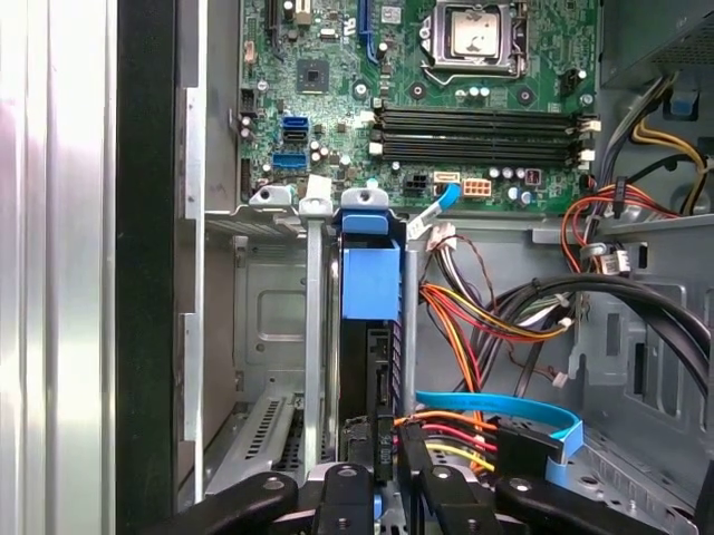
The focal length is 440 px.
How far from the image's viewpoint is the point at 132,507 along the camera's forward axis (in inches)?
5.81

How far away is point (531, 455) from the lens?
118 mm

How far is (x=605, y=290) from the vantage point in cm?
24.5

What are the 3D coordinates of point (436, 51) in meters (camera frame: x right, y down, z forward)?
(0.055, -0.153, 0.303)

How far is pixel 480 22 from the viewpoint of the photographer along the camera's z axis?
30.3 cm

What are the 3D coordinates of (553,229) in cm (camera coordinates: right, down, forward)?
(14.4, -3.2, 32.2)

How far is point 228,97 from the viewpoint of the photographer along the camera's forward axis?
279mm

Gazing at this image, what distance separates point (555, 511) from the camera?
3.88 inches

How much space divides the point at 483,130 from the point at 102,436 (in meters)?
0.355

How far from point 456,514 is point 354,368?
0.277 ft

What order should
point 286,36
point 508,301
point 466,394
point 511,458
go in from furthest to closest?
point 286,36 → point 508,301 → point 466,394 → point 511,458

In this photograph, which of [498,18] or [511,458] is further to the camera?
[498,18]

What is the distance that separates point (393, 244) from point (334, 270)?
2.5cm

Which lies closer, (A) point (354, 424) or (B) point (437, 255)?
(A) point (354, 424)

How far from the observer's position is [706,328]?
0.669 feet

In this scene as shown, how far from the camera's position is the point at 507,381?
0.330 m

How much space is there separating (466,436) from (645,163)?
0.905 feet

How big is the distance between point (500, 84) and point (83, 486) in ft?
1.392

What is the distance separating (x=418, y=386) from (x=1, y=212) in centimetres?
32.8

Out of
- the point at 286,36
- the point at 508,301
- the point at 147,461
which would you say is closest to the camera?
the point at 147,461

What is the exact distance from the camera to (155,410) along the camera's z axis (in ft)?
0.483

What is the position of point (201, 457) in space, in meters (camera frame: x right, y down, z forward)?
(-0.055, 0.066, 0.156)

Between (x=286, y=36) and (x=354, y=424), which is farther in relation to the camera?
(x=286, y=36)
